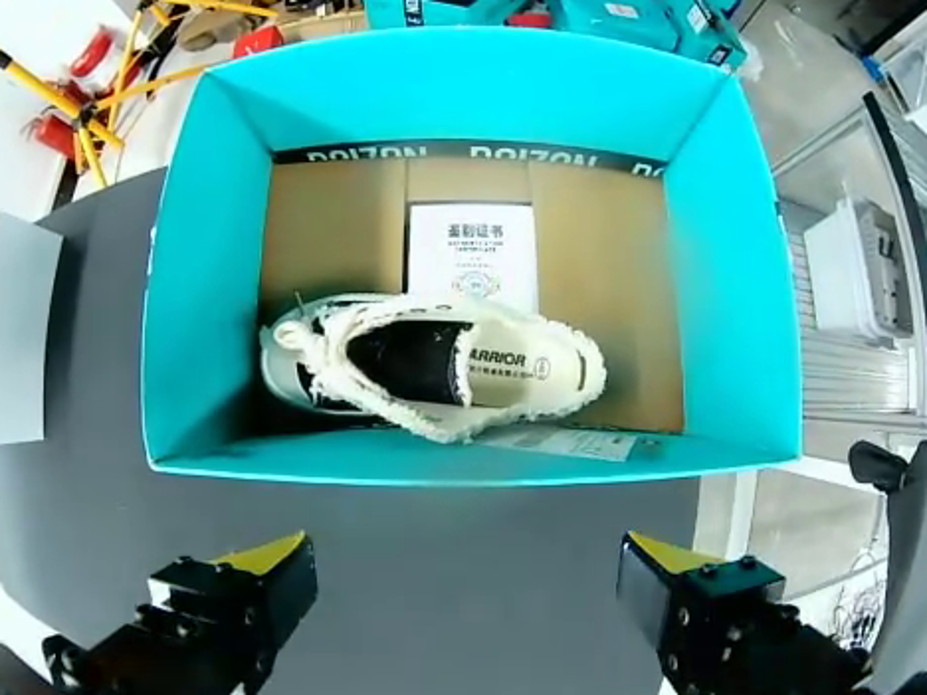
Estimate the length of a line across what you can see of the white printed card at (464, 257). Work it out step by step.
Real span ≈ 11.0 cm
Endpoints: (409, 257), (535, 257)
Span in pixels = 535 - 409 = 126 px
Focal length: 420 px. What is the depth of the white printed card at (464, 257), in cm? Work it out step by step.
Depth = focal length × real span / span in pixels = 420 × 11.0 / 126 = 36.7 cm
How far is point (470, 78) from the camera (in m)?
0.243
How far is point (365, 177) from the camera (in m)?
0.341
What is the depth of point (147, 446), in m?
0.191
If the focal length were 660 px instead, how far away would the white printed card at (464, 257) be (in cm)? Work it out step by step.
Depth = focal length × real span / span in pixels = 660 × 11.0 / 126 = 57.6 cm
